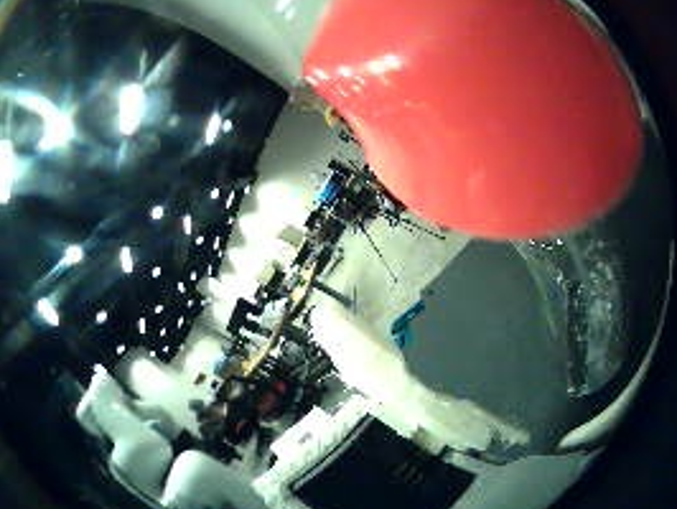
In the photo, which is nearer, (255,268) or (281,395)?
(281,395)

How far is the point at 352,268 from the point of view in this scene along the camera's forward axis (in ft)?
11.032

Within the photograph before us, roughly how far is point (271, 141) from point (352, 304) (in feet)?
18.674

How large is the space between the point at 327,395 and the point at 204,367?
6509 mm

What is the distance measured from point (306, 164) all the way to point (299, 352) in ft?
16.300

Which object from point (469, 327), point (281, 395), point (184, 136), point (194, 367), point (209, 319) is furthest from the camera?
point (209, 319)

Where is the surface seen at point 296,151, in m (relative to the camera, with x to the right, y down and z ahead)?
(-1.254, -3.154, 5.303)

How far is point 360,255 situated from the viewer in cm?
334.3

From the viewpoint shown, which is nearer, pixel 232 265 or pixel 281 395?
pixel 281 395

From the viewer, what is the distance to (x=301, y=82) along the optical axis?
1497 millimetres

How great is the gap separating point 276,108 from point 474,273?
678.4 cm

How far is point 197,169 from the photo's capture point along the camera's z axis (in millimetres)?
3562

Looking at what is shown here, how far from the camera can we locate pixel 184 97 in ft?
6.893

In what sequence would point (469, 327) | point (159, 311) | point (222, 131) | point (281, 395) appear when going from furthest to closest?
1. point (159, 311)
2. point (222, 131)
3. point (281, 395)
4. point (469, 327)

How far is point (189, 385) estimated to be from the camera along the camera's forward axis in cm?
473.1

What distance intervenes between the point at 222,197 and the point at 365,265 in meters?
4.912

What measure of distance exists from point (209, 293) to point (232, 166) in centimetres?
510.8

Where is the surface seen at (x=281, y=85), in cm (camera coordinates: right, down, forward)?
(-148.8, -461.9, 391.4)

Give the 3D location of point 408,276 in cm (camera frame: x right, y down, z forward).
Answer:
(66.7, 21.2, 180.0)

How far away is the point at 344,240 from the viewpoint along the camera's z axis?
498.0 cm

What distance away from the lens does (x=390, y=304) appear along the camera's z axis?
1.820 m

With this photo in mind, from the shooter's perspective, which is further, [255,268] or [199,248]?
[255,268]

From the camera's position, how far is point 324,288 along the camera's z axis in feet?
8.010
